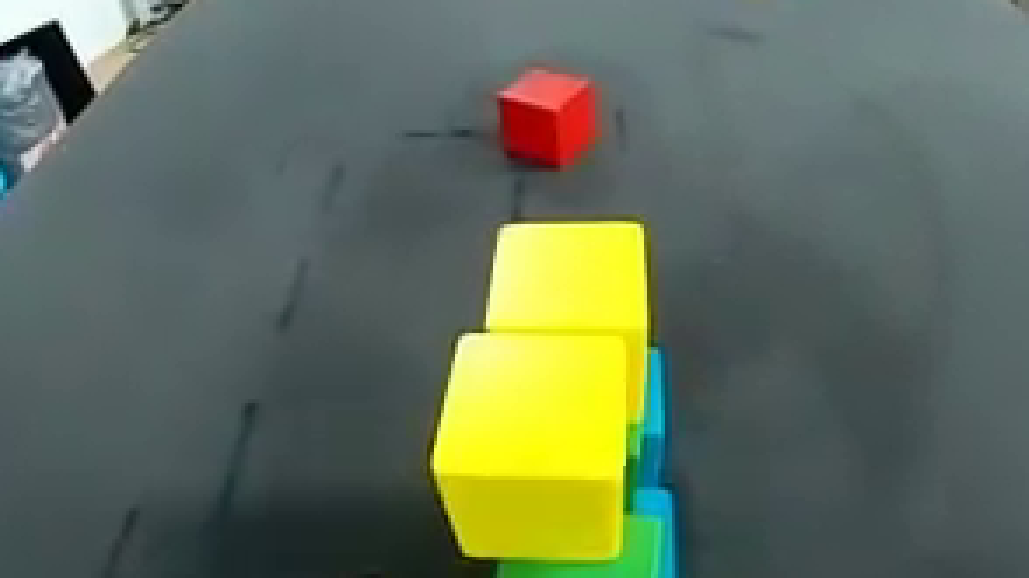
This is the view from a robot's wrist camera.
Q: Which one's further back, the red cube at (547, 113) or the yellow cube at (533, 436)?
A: red cube
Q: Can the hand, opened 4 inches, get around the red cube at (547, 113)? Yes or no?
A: yes
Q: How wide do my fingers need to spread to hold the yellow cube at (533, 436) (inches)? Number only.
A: 1.2
